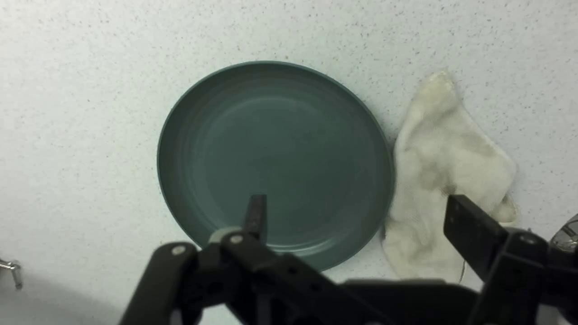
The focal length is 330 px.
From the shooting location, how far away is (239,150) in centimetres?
37.3

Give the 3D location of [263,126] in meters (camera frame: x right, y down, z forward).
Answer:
(-0.030, -0.040, 0.360)

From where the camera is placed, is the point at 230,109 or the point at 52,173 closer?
the point at 230,109

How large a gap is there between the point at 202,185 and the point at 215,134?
2.64 inches

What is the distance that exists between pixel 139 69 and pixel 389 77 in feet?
0.857

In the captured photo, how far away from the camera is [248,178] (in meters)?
0.386

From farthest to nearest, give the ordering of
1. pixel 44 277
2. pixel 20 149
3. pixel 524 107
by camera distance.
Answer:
pixel 44 277 > pixel 20 149 > pixel 524 107

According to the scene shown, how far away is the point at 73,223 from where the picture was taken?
0.452m

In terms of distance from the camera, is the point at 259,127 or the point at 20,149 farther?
the point at 20,149

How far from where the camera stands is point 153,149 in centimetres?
39.2

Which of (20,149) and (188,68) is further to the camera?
(20,149)

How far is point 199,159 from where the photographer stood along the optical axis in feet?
1.259

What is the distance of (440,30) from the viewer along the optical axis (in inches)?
12.02

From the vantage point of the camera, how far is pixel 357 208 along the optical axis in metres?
0.377

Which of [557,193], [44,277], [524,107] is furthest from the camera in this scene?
[44,277]

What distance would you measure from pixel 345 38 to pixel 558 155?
0.245 meters

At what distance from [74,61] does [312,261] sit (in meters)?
0.351

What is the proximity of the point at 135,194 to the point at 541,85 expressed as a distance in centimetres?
46.1

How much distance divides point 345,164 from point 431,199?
0.310 ft

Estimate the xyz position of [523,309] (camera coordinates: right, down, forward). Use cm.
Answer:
(5.3, 3.3, 7.6)

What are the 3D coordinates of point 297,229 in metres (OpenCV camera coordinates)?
(0.009, 0.081, 0.406)

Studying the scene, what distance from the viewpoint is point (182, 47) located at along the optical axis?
0.341 metres

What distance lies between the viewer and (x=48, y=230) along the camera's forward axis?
0.463m
